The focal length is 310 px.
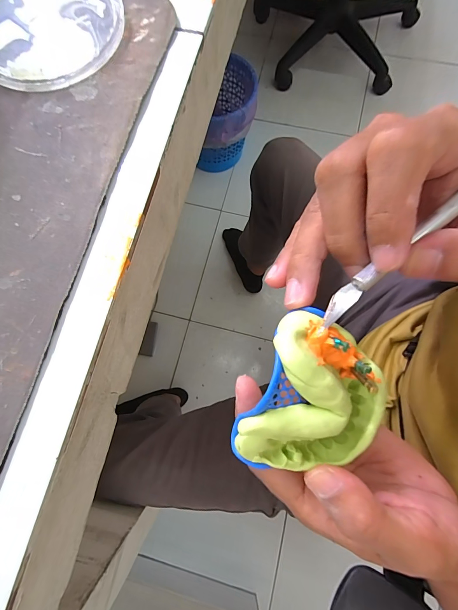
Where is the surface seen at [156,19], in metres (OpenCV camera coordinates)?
(-0.051, -0.193, 0.212)

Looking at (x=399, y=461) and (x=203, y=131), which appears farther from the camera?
(x=203, y=131)

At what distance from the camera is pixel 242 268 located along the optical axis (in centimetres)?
100.9

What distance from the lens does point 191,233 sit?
40.83 inches

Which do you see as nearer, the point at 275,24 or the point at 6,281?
the point at 6,281

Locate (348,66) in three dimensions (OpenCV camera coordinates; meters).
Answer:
(0.435, -0.879, 1.212)

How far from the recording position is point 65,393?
147mm

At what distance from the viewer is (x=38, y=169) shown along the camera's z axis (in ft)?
0.58

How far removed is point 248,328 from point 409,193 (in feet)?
2.80

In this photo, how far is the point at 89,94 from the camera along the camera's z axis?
193 millimetres

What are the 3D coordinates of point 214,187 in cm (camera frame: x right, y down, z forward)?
(-5.9, -40.5, 108.2)

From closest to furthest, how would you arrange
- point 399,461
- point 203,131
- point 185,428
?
point 399,461 → point 203,131 → point 185,428

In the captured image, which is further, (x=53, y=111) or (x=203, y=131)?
(x=203, y=131)

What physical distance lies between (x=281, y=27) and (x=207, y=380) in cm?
136.8

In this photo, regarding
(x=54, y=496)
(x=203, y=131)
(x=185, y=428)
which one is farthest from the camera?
(x=185, y=428)

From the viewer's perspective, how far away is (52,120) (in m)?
0.19

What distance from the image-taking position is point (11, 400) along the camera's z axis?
141 mm

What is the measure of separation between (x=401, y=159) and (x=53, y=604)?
290 mm

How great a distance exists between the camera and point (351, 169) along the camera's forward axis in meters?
0.12

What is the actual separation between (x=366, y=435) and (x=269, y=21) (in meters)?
1.63

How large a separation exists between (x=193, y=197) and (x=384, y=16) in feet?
3.21

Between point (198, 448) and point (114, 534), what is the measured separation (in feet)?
0.45

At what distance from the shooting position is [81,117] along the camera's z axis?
18.8cm
